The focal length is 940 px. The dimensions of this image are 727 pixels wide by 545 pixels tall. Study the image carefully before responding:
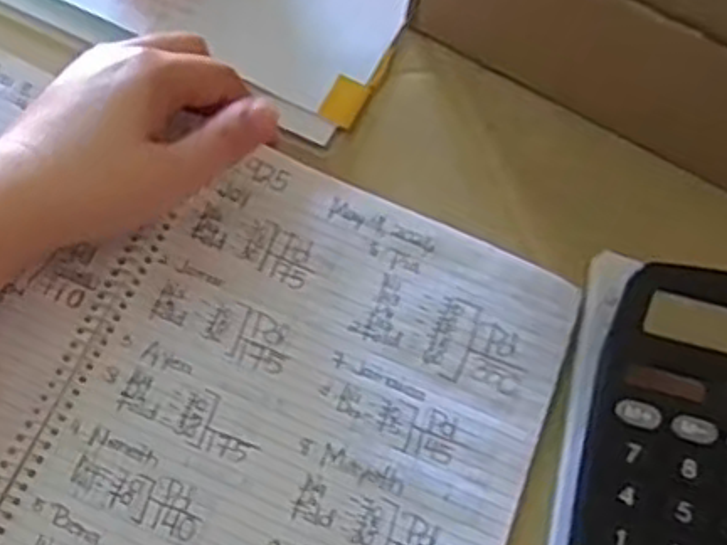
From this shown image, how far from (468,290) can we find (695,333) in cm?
9.0

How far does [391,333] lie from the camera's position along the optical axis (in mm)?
413

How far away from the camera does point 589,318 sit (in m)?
0.437

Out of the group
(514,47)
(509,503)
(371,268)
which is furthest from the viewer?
(514,47)

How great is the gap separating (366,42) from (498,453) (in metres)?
0.216

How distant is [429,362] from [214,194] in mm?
121

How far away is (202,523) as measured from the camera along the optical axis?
355mm

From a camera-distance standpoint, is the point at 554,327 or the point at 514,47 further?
the point at 514,47

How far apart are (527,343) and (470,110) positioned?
0.129 m

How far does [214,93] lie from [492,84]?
15.7 cm

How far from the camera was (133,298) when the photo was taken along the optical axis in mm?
393

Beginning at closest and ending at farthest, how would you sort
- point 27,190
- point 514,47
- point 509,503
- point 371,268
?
point 27,190, point 509,503, point 371,268, point 514,47

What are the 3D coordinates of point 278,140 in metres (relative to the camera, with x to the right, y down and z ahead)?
(-0.040, -0.061, 0.445)

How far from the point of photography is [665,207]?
19.00 inches

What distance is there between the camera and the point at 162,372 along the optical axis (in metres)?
0.381

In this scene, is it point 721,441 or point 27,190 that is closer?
point 27,190

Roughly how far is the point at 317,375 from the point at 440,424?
2.12 inches

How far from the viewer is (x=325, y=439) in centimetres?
38.3

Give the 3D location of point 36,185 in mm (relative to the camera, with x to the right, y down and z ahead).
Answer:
(-123, -33, 344)

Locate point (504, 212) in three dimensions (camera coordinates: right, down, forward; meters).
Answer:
(0.063, -0.026, 0.463)

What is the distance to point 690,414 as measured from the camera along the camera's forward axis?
0.396 metres

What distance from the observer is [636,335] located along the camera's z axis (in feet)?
1.332

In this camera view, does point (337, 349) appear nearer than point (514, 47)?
Yes
